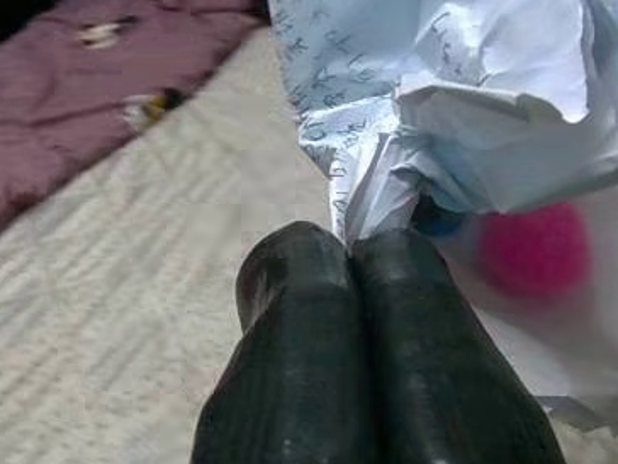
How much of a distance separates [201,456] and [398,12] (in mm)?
99

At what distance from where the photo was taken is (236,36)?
127.6cm

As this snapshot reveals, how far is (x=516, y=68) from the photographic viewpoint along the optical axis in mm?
109

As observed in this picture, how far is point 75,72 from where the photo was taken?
1111 mm

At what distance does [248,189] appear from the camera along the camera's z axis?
0.873 meters

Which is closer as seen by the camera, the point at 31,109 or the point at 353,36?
the point at 353,36

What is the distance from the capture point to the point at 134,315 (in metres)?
0.677

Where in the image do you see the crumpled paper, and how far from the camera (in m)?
(447, 60), 0.124 m

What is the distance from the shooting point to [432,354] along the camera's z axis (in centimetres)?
6.8

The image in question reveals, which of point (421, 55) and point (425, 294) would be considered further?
point (421, 55)

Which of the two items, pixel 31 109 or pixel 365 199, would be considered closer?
pixel 365 199

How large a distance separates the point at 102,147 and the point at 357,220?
0.890 metres

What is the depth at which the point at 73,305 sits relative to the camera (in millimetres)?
691

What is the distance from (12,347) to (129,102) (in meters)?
0.482

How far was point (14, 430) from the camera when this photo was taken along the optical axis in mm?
562

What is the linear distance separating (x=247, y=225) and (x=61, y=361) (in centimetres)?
27.0

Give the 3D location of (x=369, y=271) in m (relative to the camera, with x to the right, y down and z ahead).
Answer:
(0.008, 0.005, 0.090)

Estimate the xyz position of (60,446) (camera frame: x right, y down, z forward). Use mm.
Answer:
(-201, 173, 549)
